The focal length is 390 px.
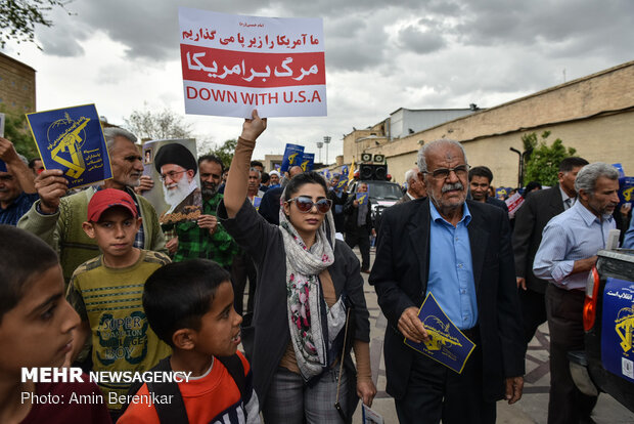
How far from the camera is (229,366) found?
1.59m

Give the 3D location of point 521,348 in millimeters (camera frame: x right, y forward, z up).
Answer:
(1107, 2111, -741)

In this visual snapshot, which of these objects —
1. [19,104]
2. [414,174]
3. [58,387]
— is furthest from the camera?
[19,104]

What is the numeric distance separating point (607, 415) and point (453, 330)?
2.39m

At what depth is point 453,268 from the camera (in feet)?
7.01

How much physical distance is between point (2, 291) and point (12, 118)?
52.6ft

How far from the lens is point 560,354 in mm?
2820

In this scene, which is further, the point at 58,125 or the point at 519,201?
the point at 519,201

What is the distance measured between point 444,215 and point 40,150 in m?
2.23

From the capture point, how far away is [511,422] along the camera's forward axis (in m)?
3.12

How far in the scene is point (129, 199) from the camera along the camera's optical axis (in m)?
2.01

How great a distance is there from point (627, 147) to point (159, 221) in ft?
48.6

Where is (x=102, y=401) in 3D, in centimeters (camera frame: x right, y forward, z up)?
(-66, 121, -59)

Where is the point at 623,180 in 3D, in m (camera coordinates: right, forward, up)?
(3.28, 4.17, 0.33)

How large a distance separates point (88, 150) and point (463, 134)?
78.8 ft

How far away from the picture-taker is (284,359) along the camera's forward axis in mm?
2002

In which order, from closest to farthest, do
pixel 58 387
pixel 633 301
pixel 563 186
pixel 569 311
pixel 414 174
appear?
1. pixel 58 387
2. pixel 633 301
3. pixel 569 311
4. pixel 563 186
5. pixel 414 174

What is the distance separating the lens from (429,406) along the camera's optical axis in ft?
6.94

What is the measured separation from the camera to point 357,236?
8391mm

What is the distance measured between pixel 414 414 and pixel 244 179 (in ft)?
5.10

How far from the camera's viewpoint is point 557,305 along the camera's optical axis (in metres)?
2.87

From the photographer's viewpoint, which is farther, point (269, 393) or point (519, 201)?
point (519, 201)

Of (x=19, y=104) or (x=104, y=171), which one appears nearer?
(x=104, y=171)
